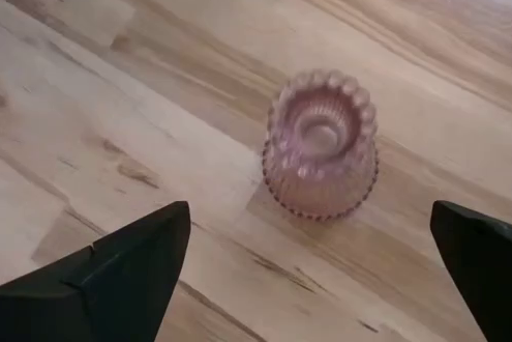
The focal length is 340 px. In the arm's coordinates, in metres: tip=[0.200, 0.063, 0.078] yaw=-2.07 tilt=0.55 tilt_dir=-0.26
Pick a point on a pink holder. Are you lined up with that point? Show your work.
Pink holder: pixel (319, 98)
Going straight down, the gripper lands at: (325, 213)
Error right in the image ≈ 0.001 m
Error up in the image ≈ 0.043 m
Image right, in the arm's axes = (cos(yaw), sin(yaw)) = (cos(-2.07), sin(-2.07)) = (-0.479, -0.878)
Image up, in the arm's axes = (-sin(yaw), cos(yaw)) = (0.878, -0.479)
Move = error right × image right + error up × image up = 0.001 × (-0.479, -0.878) + 0.043 × (0.878, -0.479) = (0.037, -0.021) m
Target = tip + move = (0.200, 0.063) + (0.037, -0.021) = (0.237, 0.042) m
Distance to move = √(0.037² + (-0.021)²) = 0.043 m
Lined up (within 0.02 m)? 0.043 ≥ 0.02, so no
